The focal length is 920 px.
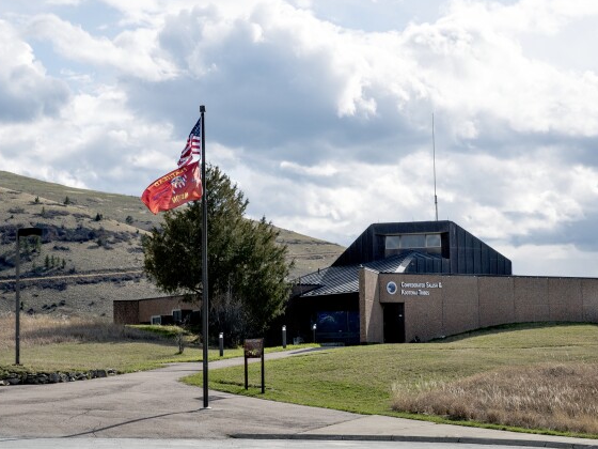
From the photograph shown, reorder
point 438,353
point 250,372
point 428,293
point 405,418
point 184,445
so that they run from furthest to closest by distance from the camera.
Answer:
point 428,293 > point 438,353 > point 250,372 > point 405,418 > point 184,445

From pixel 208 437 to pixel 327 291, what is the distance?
34963mm

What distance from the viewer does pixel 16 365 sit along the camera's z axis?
30.6 meters

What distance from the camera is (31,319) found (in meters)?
57.8

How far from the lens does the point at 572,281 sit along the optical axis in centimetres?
5832

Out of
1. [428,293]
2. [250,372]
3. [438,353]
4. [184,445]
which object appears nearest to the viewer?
[184,445]

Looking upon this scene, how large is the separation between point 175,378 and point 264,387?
400cm

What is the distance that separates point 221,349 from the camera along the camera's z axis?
133ft

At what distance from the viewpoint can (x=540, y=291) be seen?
57383 millimetres

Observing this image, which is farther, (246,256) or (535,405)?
(246,256)

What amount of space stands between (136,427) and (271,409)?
414cm

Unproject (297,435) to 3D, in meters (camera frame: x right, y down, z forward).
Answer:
(-0.03, 4.75, 20.83)

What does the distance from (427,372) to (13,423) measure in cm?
1519

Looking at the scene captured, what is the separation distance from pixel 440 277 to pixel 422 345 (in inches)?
370

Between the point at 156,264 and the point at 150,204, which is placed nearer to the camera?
the point at 150,204

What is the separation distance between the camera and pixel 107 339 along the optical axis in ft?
162

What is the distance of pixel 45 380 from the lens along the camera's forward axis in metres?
30.2

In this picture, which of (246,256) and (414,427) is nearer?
(414,427)

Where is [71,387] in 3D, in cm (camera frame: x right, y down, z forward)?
(-693, 496, 2842)

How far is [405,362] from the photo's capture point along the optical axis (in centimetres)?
3446

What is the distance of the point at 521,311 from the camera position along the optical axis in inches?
2228

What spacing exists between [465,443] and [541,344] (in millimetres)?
25497

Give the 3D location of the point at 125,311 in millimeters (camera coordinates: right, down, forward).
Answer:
(-12601, 6332, 67732)
